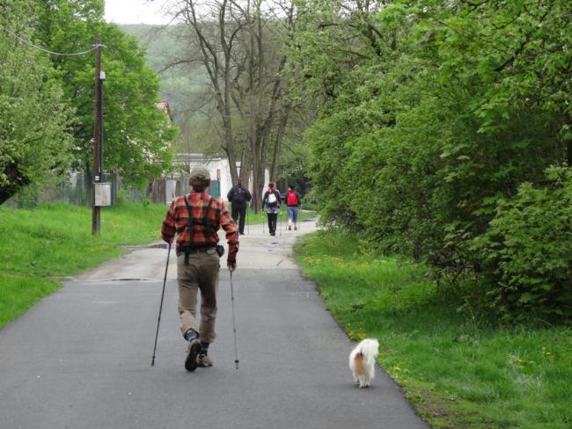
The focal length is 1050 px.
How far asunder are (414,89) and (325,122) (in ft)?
34.7

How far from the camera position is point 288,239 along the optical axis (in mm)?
33719

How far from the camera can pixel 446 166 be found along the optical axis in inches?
484

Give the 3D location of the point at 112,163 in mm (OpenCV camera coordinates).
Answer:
(-8920, -2597, 53969)

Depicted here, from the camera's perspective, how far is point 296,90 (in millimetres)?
27281

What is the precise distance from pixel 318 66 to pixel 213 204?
15.6 m

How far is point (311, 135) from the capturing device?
2570 centimetres

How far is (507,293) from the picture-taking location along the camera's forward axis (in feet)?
40.2

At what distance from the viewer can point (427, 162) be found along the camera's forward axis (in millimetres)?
12875

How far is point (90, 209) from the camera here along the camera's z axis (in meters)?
47.9

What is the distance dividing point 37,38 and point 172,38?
8.26m

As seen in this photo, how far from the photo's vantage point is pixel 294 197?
1571 inches

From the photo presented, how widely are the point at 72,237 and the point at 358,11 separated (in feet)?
37.0

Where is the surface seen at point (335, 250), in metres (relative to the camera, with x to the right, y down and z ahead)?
(1.28, 0.91, 26.98)

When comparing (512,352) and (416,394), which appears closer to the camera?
(416,394)

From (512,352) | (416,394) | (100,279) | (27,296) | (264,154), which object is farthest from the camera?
(264,154)

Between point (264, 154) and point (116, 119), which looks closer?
point (116, 119)

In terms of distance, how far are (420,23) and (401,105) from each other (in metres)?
3.68

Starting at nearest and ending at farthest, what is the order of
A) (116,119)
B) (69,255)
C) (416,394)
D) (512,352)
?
1. (416,394)
2. (512,352)
3. (69,255)
4. (116,119)

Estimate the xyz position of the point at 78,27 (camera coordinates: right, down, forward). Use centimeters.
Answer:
(-1035, -934, 5250)

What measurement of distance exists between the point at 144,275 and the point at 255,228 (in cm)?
2271

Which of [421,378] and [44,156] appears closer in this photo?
[421,378]

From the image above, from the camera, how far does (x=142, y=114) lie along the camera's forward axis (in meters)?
54.7
